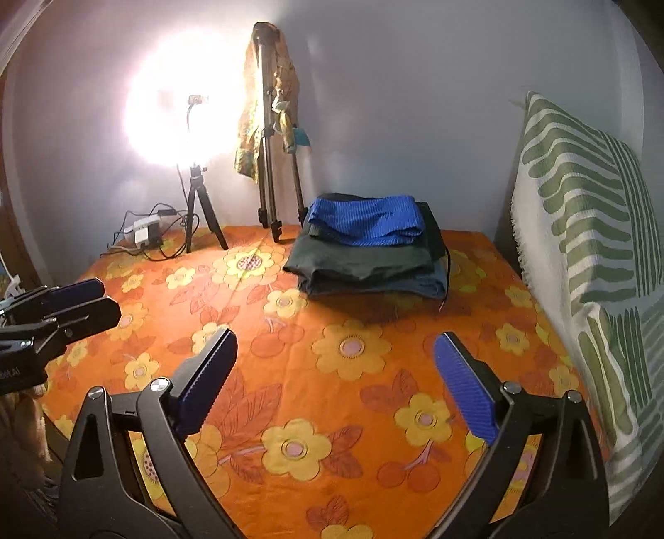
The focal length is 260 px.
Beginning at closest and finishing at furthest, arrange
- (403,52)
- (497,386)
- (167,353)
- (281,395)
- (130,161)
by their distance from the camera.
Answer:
(497,386)
(281,395)
(167,353)
(403,52)
(130,161)

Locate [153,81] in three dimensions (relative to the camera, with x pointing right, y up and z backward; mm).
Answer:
(-478, 482, -418)

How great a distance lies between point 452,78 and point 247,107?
18.38 inches

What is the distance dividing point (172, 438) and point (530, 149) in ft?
2.240

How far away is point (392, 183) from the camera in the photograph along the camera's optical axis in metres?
0.586

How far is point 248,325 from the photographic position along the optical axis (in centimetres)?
36.7

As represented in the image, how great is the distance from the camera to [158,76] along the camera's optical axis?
0.411 meters

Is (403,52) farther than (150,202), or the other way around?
(150,202)

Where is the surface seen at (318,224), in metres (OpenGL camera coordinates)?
(-0.026, 0.067, -0.445)

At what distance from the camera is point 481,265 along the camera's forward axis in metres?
0.493

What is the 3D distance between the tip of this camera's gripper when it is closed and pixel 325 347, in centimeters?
22.1

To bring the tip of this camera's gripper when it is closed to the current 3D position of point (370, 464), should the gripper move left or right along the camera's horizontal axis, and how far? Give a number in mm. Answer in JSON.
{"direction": "right", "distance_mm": 37}

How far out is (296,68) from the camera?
1.457 ft

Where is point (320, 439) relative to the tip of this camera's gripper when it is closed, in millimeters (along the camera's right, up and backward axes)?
(-15, -152, -96)

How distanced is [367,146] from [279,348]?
463 mm

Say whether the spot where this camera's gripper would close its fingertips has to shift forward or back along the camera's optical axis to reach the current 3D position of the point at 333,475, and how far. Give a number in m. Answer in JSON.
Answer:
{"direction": "forward", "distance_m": 0.060}

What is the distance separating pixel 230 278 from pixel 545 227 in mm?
661

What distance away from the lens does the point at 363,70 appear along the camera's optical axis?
17.29 inches

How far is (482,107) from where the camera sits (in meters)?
0.448

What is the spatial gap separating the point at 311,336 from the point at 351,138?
0.433 meters

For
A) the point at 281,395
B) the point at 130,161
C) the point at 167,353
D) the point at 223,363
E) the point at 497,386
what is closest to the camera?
the point at 497,386

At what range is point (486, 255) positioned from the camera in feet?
1.738

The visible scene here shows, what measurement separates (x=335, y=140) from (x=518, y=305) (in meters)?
0.520

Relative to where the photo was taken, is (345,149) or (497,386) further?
(345,149)

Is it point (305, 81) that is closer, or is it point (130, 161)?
point (305, 81)

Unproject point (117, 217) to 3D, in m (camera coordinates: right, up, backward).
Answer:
(-0.778, 0.164, -0.667)

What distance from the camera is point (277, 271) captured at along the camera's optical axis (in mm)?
485
